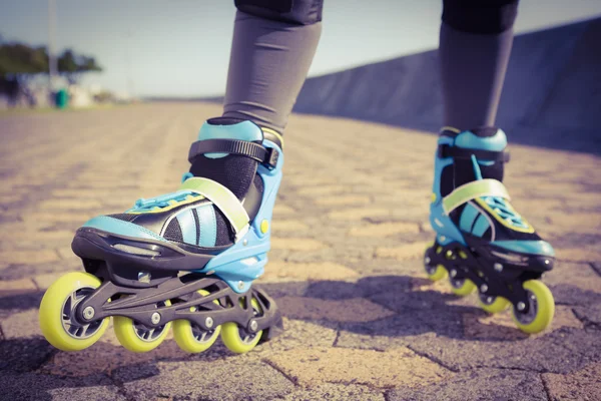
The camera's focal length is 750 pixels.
Tell me how far into the scene the skate tongue at (x=229, y=131) sits, measured from the camera. Answer: The depth of the skate tongue at (x=229, y=131) is 911 millimetres.
I want to know how far the yellow wheel at (x=65, y=313) is from the camera. Answer: In camera coordinates, the yellow wheel at (x=65, y=313) has a depth of 749 millimetres.
Checking: how far is the paving stone at (x=359, y=366) from my camera right now? Answer: Relative to the camera, the paving stone at (x=359, y=366) sits at a depth of 881 millimetres.
